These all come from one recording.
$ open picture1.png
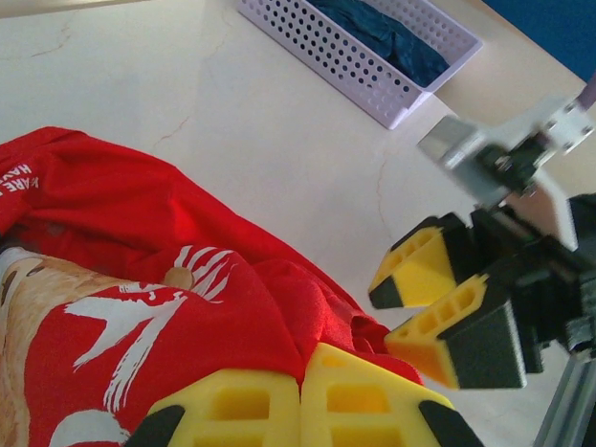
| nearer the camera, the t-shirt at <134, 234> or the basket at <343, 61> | the t-shirt |
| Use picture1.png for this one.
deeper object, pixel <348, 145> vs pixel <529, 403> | pixel <348, 145> |
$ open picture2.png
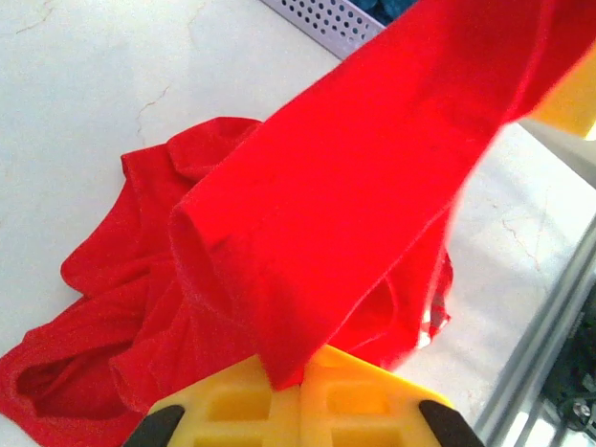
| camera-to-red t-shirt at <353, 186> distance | 7.8 centimetres |
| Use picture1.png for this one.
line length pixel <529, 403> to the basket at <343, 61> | 45.9 centimetres |
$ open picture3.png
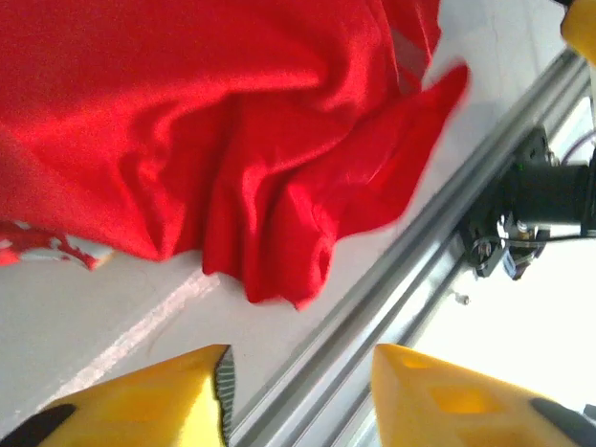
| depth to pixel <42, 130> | 13.9 centimetres |
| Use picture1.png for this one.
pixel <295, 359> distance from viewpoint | 7.8 centimetres |
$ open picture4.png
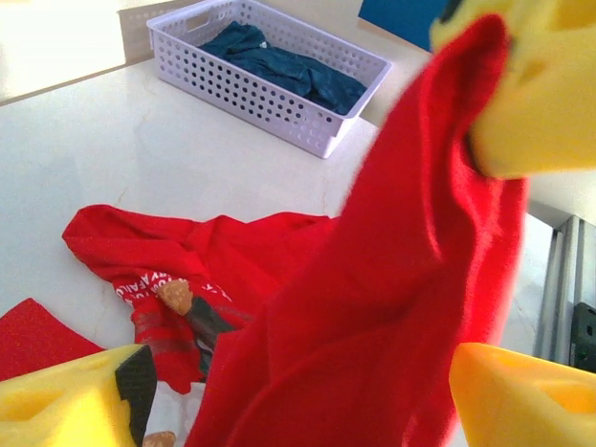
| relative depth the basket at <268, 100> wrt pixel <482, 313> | 44.4 centimetres |
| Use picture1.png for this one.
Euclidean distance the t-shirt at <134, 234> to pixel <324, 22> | 37.9 centimetres |
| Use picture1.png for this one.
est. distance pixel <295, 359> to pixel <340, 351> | 1.2 centimetres |
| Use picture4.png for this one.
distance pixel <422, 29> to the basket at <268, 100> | 29.7 centimetres |
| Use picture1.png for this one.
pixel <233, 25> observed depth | 55.6 centimetres |
